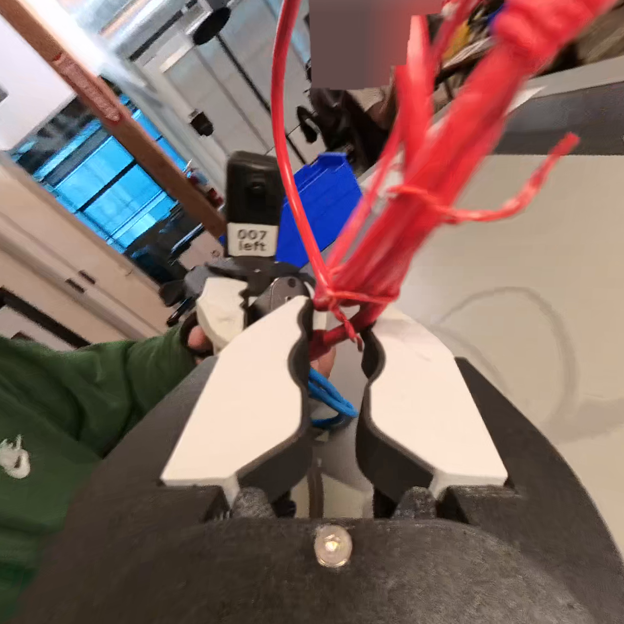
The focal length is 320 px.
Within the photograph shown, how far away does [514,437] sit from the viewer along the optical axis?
6.6 cm

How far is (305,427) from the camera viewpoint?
0.073 m

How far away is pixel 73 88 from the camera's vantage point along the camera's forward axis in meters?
2.465

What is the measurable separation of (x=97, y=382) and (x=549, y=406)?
45.8 cm

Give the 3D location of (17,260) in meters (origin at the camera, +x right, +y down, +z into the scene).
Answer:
(-2.298, -0.399, 2.818)

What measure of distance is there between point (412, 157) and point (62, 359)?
1.525 ft

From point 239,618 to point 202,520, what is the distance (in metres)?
0.018

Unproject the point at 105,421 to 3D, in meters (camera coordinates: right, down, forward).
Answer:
(-0.238, 0.129, 0.401)

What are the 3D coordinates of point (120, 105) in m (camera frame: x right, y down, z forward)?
(-1.389, -1.520, 2.597)

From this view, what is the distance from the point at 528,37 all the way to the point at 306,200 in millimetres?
488

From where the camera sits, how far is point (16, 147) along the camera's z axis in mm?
3709

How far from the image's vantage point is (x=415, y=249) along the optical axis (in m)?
0.086

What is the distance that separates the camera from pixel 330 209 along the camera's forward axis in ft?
1.783

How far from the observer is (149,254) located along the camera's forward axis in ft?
14.525

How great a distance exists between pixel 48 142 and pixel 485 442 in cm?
541.1

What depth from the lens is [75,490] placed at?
304 mm

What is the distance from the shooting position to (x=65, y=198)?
172.83 inches
